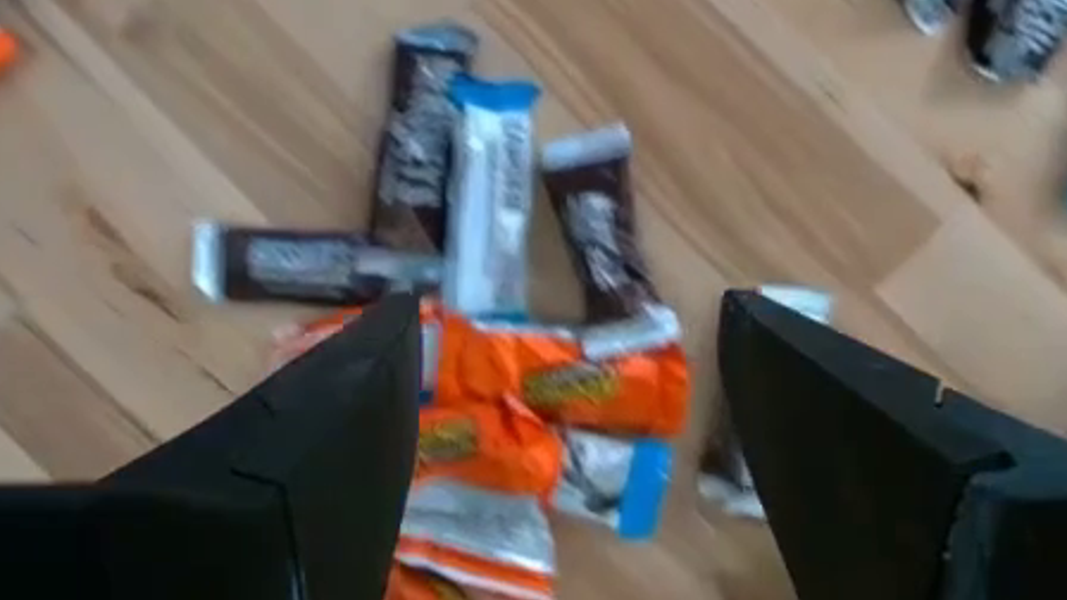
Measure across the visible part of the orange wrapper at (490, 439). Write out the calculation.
Real size ≈ 2.6 cm
Edges: (484, 486), (496, 404)
Size in pixels = √((496 - 484)² + (486 - 404)²) = 83 px
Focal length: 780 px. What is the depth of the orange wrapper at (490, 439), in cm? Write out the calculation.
Distance = focal length × real size / size in pixels = 780 × 2.6 / 83 = 24.4 cm
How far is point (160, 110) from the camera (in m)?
0.284
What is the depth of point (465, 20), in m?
0.273
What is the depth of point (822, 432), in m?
0.078
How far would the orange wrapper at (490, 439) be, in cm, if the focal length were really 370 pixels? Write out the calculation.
Distance = focal length × real size / size in pixels = 370 × 2.6 / 83 = 11.6 cm
